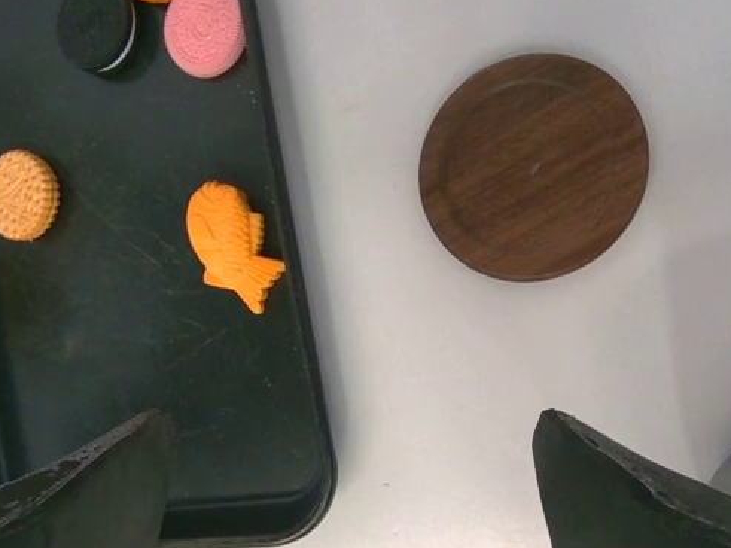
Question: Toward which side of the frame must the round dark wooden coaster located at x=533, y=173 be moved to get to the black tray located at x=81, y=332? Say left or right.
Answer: left

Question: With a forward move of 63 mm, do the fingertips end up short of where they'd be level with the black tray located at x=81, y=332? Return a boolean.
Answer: true

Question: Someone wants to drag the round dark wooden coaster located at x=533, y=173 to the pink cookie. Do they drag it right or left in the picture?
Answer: left

